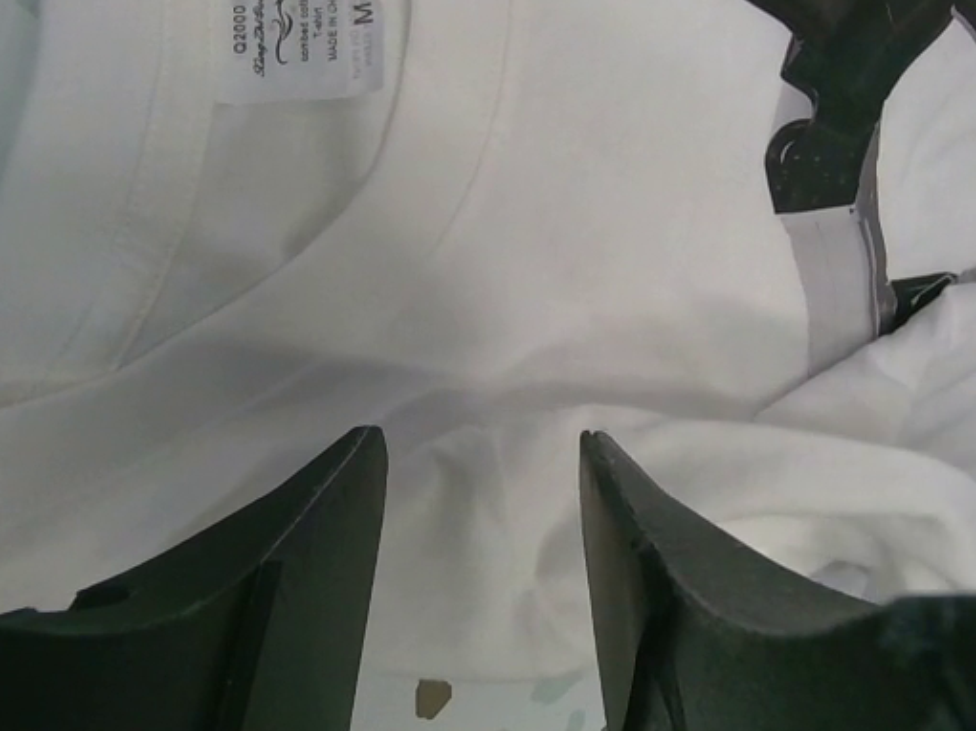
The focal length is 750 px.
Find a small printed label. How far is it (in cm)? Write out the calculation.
Pixel: (303, 27)
Edge pixels: (218, 23), (380, 12)
Span in pixels = √((380 − 218)² + (23 − 12)²) = 162 px
True span ≈ 3.0 cm
Depth = focal length × true span / span in pixels = 750 × 3.0 / 162 = 13.9 cm
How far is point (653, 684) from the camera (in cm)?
7.3
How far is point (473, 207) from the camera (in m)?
0.173
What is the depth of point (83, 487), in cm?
15.2
